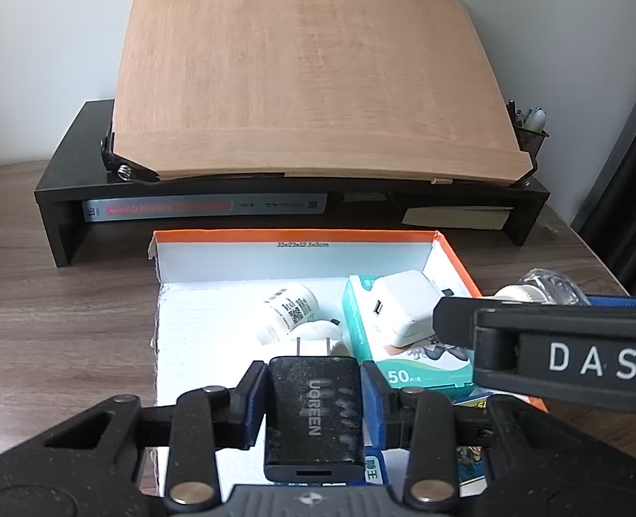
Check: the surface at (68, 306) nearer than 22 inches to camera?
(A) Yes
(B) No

(A)

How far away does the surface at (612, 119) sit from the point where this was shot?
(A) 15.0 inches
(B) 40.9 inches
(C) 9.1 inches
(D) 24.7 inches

(D)

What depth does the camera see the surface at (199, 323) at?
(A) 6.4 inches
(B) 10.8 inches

(B)

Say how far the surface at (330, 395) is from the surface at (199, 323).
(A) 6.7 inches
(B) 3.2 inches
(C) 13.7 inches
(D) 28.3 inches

(A)

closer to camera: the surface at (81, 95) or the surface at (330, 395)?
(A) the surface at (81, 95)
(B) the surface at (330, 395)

(B)

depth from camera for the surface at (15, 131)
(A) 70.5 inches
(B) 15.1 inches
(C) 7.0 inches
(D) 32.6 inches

(B)

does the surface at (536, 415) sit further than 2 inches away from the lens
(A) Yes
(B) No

(A)

